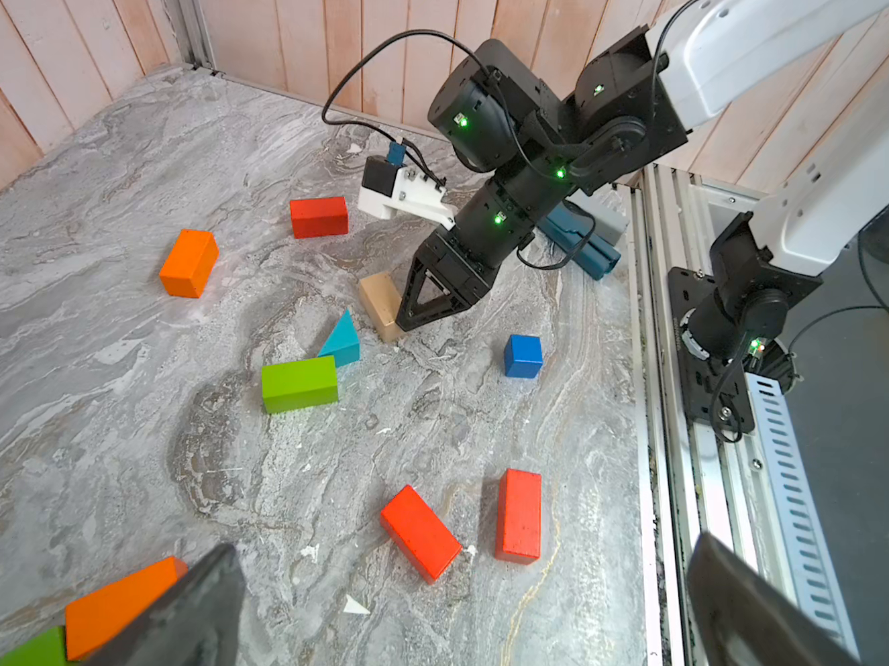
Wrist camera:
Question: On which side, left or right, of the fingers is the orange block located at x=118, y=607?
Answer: Easy: left.

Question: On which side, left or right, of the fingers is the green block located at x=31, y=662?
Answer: Easy: left.

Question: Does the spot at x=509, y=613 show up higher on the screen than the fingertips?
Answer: No.

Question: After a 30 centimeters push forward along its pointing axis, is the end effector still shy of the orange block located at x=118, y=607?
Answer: No.

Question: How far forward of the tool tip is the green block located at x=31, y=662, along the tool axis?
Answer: 7.9 centimeters along the approach axis.

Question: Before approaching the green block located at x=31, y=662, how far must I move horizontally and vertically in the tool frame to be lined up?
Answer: The alignment correction needed for the green block located at x=31, y=662 in gripper coordinates is 24.8 centimeters to the left and 20.1 centimeters down.

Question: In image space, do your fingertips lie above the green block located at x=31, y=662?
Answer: Yes.

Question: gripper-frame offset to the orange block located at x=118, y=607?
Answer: It's 21.2 centimeters to the left, 19.4 centimeters down and 10.4 centimeters forward.

